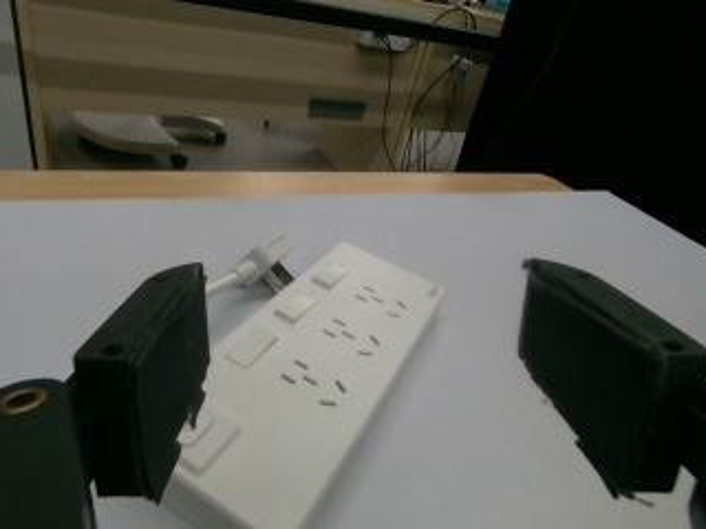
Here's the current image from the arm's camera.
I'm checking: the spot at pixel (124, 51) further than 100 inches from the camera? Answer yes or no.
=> no
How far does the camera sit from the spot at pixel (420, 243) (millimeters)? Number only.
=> 443
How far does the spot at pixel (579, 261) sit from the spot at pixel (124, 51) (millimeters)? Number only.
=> 1241
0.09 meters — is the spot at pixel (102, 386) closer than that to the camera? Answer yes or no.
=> yes
